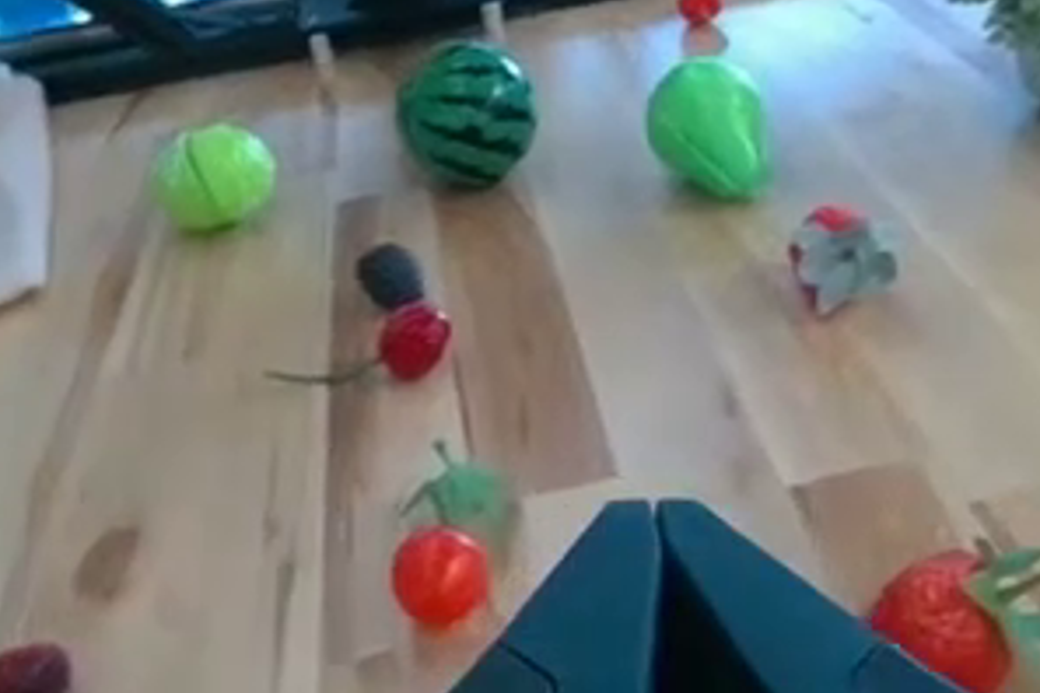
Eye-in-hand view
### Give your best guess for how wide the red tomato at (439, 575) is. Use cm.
2.4 centimeters

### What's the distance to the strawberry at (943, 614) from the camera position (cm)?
24.7 centimeters

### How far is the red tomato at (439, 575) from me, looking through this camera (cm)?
28.8 centimeters

